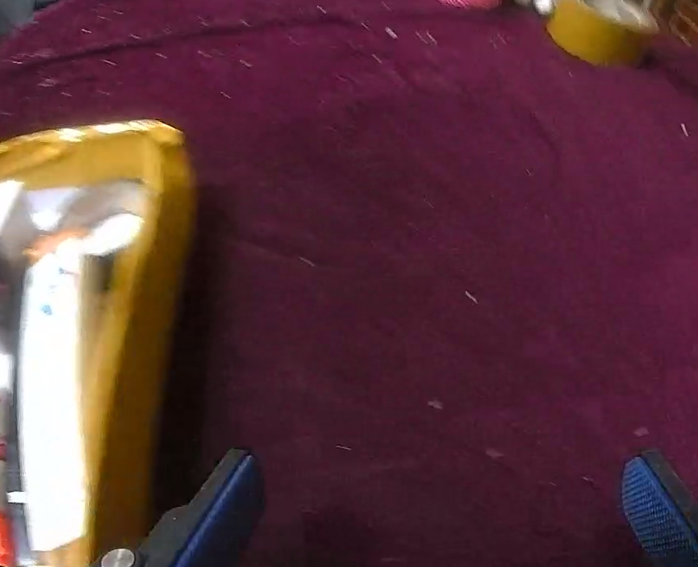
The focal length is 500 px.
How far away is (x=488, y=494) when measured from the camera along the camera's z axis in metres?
0.149

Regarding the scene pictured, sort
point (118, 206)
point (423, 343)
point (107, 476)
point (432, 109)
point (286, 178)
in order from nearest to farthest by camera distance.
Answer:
1. point (107, 476)
2. point (423, 343)
3. point (118, 206)
4. point (286, 178)
5. point (432, 109)

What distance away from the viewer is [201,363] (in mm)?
181

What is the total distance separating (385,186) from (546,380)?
0.421 feet

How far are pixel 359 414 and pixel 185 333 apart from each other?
7.7 cm

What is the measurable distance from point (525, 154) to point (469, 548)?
0.747 ft

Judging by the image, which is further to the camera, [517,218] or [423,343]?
[517,218]

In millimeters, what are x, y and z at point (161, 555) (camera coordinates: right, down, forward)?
(-35, 45, 72)

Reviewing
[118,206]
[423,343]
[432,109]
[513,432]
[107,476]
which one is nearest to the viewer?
[107,476]

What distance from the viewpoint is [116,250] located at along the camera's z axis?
193mm

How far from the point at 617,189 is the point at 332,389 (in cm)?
20.9

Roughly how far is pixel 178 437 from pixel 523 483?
120mm

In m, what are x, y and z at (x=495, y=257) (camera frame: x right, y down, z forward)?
(0.067, -0.012, 0.220)

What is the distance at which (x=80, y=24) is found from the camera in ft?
1.475

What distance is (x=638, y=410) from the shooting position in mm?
167

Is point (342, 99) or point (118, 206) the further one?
point (342, 99)

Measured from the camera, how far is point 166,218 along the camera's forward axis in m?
0.189

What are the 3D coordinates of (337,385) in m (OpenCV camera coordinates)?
(-0.005, 0.036, 0.177)

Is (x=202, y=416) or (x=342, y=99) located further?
(x=342, y=99)

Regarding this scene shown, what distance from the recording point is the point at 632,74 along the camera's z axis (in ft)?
1.282

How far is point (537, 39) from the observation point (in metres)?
0.419

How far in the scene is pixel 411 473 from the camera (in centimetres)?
15.5

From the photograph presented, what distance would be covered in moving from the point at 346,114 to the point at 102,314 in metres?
0.202
